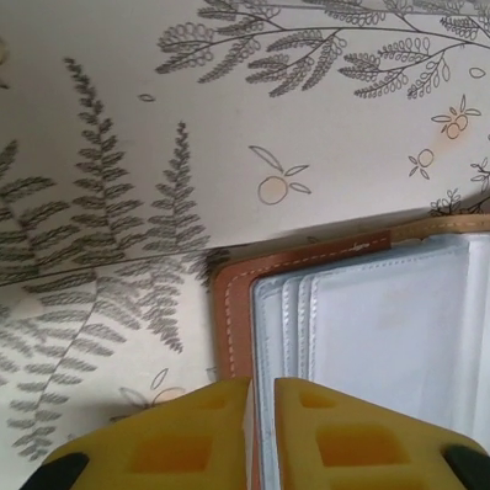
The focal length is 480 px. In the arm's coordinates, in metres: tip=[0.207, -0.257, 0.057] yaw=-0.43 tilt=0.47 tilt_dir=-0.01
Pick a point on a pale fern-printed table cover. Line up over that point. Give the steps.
Pale fern-printed table cover: at (90, 120)
Where the gripper would land: (199, 311)
Error right in the picture ~ -0.023 m
Error up in the picture ~ 0.052 m
Picture right, in the arm's axes = (cos(yaw), sin(yaw)) = (cos(-0.43), sin(-0.43)) = (0.909, -0.417)
Picture up, in the arm's axes = (-sin(yaw), cos(yaw)) = (0.417, 0.909)
Move = error right * picture right + error up * picture up = -0.023 * (0.909, -0.417) + 0.052 * (0.417, 0.909) = (0.001, 0.057) m
New position = tip + move = (0.207, -0.257) + (0.001, 0.057) = (0.208, -0.200) m
Distance to move = sqrt(0.001**2 + 0.057**2) = 0.057 m
Already lined up (within 0.02 m)? 0.057 >= 0.02, so no
